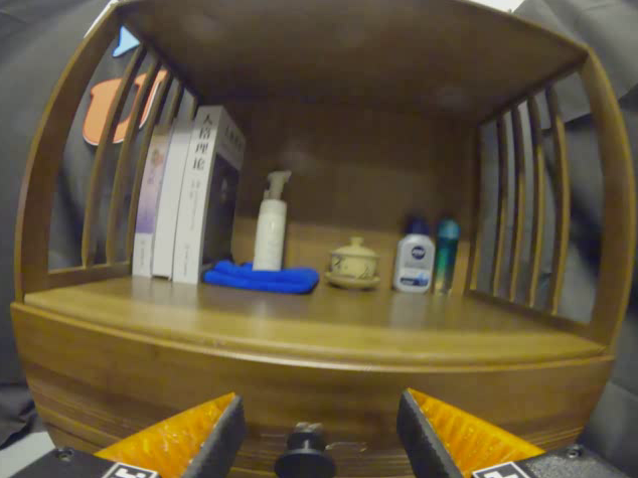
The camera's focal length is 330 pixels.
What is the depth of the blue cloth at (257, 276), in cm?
43.2
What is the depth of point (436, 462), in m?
0.086
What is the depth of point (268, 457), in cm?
19.4
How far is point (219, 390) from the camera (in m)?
0.191
